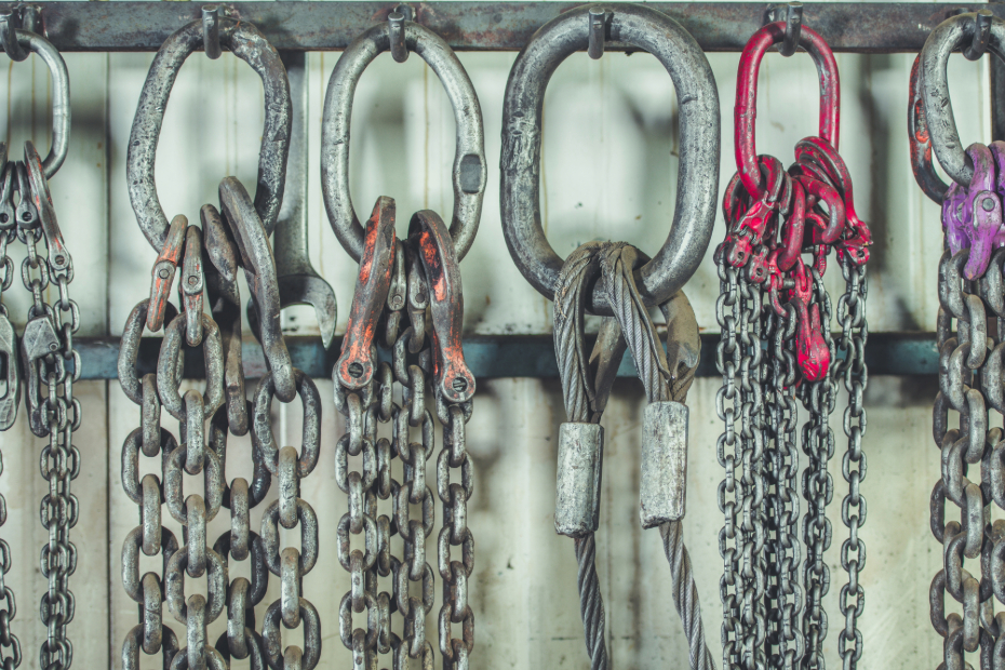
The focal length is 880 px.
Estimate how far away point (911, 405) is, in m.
1.217
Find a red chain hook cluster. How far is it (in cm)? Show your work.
Location: (793, 203)
Endpoints: (780, 22), (806, 378)
Size in pixels = sqrt((806 - 780)**2 + (378 - 22)**2) = 357 px
Actual size ~ 42.0 cm
Depth = focal length * actual size / size in pixels = 880 * 42.0 / 357 = 103.5 cm
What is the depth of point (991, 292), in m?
1.027
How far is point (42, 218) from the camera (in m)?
1.036
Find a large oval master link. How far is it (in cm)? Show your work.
Location: (340, 134)
Endpoints: (386, 24), (459, 259)
Size in pixels = sqrt((459 - 386)**2 + (259 - 24)**2) = 246 px
Actual size ~ 29.8 cm
Depth = focal length * actual size / size in pixels = 880 * 29.8 / 246 = 106.6 cm
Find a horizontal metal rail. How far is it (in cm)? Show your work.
Location: (501, 359)
Endpoints: (80, 352), (936, 352)
Size in pixels = 936 - 80 = 856 px
Actual size ~ 113.7 cm
Depth = focal length * actual size / size in pixels = 880 * 113.7 / 856 = 116.9 cm
